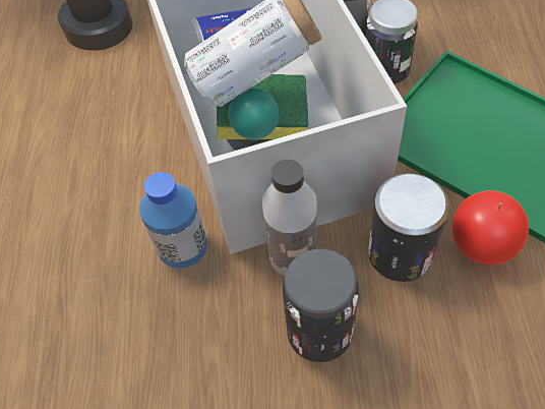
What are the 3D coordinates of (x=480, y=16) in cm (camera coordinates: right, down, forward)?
(31.3, -28.2, 91.3)

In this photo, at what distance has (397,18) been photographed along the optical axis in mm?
768

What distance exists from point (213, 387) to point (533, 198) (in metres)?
0.433

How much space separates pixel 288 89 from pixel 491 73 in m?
0.296

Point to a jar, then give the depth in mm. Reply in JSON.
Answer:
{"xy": [320, 304], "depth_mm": 536}

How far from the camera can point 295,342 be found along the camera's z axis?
2.010 feet

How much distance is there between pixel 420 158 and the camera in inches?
30.31

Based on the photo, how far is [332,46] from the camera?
0.756 meters

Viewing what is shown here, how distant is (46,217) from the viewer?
0.758m

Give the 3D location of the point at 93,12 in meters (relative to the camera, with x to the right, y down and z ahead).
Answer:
(-0.244, -0.262, 0.881)

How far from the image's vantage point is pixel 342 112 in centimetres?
80.2

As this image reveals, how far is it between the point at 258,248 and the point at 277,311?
0.082m

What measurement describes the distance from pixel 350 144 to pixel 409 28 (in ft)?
0.783

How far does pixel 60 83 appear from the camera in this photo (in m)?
0.880

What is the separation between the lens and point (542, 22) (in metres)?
0.899

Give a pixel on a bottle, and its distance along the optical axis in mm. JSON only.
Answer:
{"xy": [289, 215], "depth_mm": 594}

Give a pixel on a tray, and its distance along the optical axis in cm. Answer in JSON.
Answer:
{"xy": [506, 144], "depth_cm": 77.3}
